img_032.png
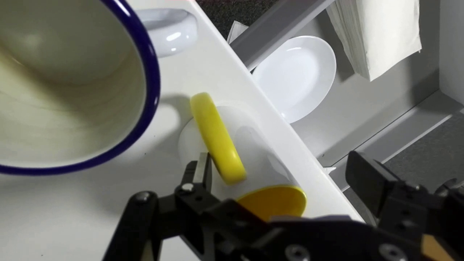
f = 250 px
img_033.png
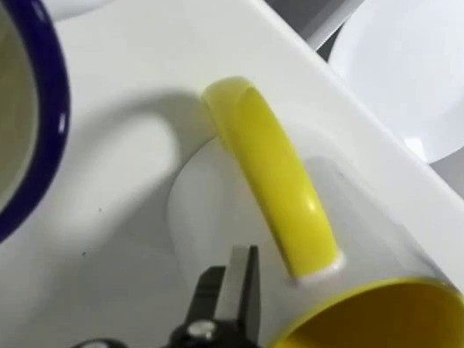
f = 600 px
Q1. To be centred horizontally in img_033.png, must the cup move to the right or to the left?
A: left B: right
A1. A

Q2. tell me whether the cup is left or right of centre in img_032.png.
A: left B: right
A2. A

